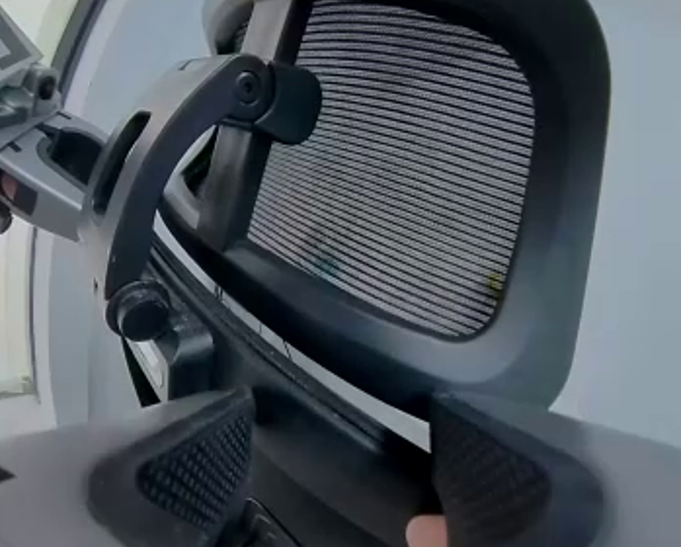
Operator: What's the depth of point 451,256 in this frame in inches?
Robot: 4.1 inches
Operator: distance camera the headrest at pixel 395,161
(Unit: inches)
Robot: 4.2 inches
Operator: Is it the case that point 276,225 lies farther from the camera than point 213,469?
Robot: Yes
